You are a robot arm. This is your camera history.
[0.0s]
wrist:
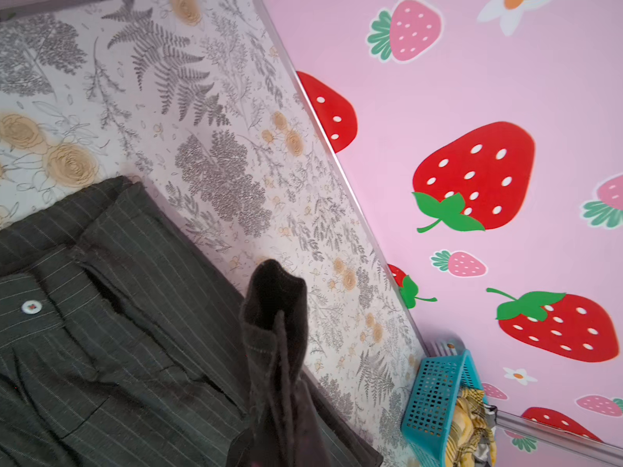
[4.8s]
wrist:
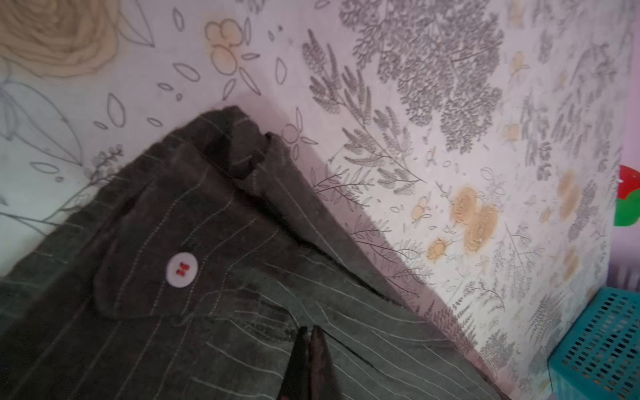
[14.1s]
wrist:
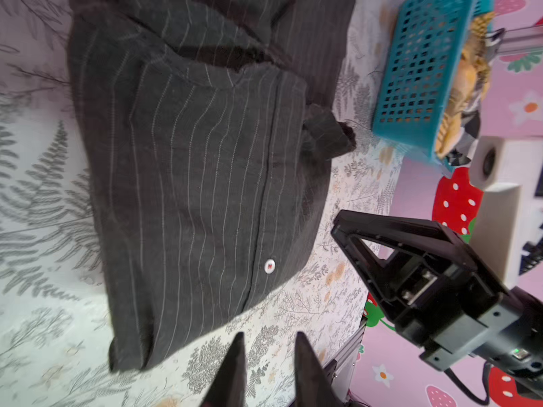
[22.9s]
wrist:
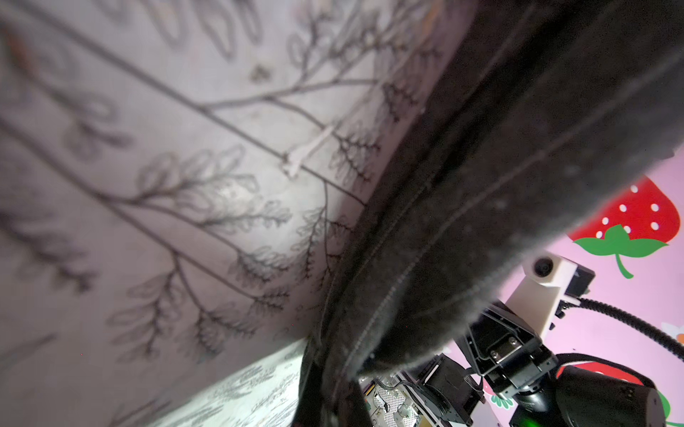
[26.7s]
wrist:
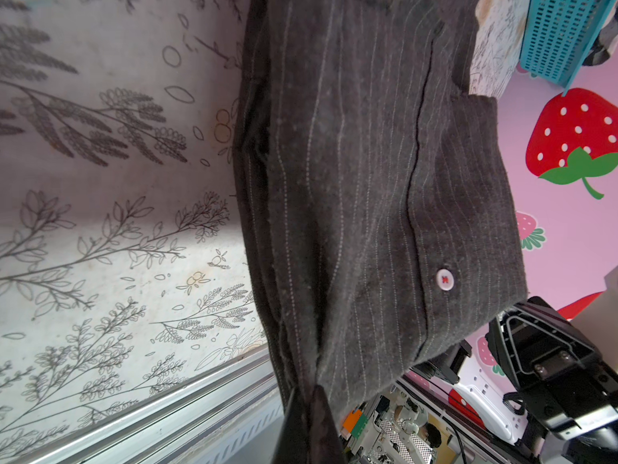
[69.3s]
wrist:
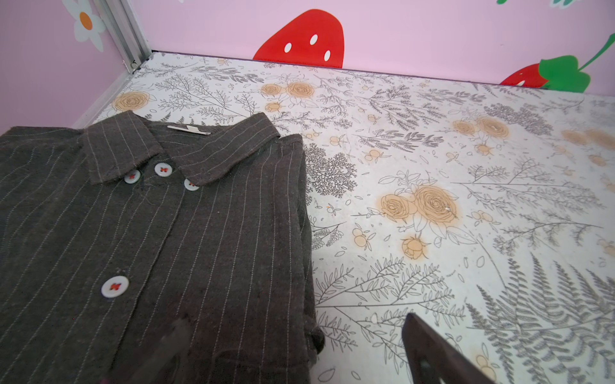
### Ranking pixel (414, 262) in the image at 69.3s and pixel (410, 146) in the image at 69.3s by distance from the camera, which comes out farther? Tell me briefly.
Probably pixel (410, 146) in the image at 69.3s.

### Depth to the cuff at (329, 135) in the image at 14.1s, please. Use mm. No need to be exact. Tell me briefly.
Maybe 224 mm.

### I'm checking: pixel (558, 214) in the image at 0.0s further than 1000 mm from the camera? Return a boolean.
false

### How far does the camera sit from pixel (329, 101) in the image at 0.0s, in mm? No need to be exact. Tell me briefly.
Close to 492 mm.

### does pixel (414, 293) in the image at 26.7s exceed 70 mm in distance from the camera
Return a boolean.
true

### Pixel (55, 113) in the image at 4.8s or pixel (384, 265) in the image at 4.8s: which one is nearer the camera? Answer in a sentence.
The nearer one is pixel (55, 113) in the image at 4.8s.

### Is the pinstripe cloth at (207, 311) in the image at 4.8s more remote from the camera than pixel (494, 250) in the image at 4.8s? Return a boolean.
false

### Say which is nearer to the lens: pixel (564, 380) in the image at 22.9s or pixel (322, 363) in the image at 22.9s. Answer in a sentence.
Pixel (322, 363) in the image at 22.9s is closer to the camera.

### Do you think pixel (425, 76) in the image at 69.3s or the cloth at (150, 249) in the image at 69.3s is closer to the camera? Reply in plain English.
The cloth at (150, 249) in the image at 69.3s, by the look of it.

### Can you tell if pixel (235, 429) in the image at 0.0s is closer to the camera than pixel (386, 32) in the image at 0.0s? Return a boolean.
true

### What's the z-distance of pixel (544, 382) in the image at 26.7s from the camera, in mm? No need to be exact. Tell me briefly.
211 mm, roughly.

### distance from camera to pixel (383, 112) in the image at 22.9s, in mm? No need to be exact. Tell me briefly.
Roughly 49 mm from the viewpoint.

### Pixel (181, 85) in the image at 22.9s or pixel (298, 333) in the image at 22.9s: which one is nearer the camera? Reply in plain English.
Pixel (181, 85) in the image at 22.9s, by the look of it.

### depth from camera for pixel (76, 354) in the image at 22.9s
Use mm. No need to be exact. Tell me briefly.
Roughly 35 mm.

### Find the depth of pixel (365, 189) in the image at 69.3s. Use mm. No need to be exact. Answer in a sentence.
Pixel (365, 189) in the image at 69.3s sits about 210 mm away.

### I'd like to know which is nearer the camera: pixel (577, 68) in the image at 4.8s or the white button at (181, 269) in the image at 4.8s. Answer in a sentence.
Pretty sure it's the white button at (181, 269) in the image at 4.8s.

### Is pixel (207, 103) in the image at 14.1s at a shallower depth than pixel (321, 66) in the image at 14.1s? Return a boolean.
true

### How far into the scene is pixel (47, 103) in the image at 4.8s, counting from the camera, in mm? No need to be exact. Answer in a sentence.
Pixel (47, 103) in the image at 4.8s sits about 71 mm away.

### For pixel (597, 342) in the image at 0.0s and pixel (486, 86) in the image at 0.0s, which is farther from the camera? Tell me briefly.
Pixel (597, 342) in the image at 0.0s.

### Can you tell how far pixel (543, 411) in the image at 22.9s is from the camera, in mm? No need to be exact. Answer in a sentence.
It's about 249 mm away.

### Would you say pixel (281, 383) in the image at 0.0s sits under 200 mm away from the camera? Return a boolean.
true

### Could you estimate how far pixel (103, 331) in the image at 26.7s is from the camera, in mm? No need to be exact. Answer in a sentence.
I'd say 114 mm.

